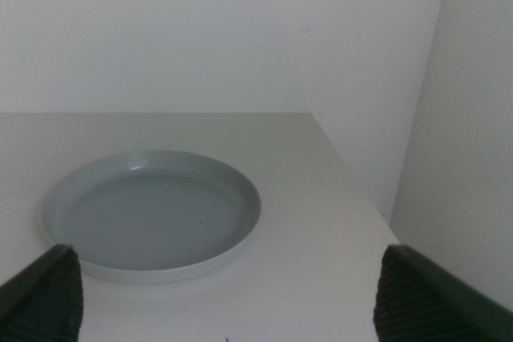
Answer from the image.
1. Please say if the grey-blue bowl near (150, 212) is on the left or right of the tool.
left
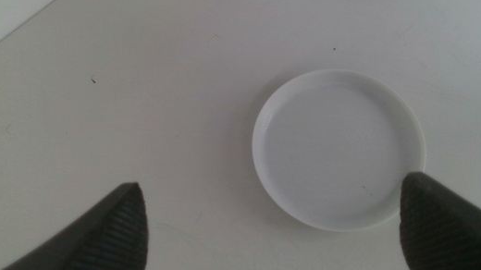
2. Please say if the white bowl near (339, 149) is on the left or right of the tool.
right
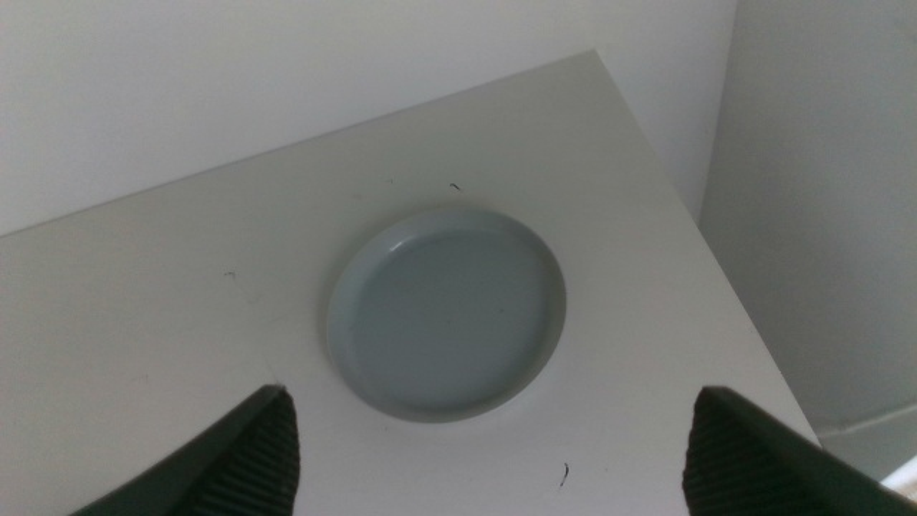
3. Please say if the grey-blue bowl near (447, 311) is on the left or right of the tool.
left
